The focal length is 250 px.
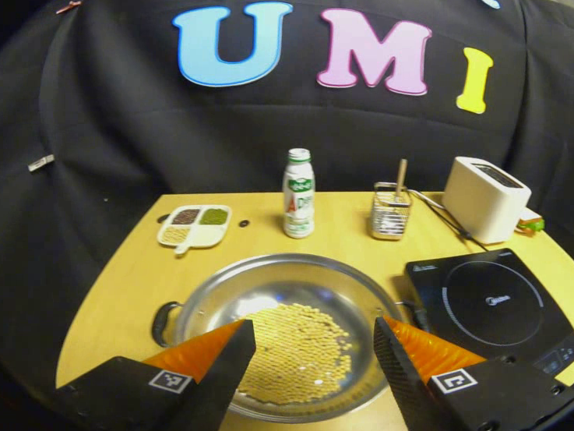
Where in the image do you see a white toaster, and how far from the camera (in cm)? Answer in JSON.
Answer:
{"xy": [484, 199], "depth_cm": 42.4}

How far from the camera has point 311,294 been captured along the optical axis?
1.233ft

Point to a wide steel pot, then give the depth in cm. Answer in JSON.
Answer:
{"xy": [284, 282], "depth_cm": 38.6}

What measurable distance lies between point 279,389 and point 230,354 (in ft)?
0.731

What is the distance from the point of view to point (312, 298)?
1.223 ft

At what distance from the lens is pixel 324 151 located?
74.7 cm

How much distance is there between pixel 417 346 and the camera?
0.319 feet

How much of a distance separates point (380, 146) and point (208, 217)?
57.5 cm

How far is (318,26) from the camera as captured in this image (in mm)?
506

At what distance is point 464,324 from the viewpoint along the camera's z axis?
245 millimetres

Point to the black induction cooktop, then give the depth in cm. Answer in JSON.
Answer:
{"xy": [494, 306], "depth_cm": 25.4}

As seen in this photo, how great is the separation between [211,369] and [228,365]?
17mm

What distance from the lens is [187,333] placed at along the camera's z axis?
0.899 ft

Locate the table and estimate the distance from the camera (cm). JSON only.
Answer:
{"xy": [128, 275], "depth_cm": 42.5}

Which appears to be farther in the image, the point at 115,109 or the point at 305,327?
the point at 115,109

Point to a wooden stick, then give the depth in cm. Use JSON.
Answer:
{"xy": [401, 177], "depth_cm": 52.7}

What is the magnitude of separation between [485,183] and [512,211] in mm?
97

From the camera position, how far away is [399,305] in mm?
354

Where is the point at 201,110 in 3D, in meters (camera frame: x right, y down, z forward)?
(-0.258, -0.344, 0.640)

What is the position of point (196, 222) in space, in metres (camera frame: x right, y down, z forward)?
(-0.215, 0.019, 0.564)

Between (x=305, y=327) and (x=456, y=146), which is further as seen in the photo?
(x=456, y=146)

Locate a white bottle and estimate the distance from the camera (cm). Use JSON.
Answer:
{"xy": [299, 193], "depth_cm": 48.0}

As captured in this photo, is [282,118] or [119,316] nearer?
[119,316]
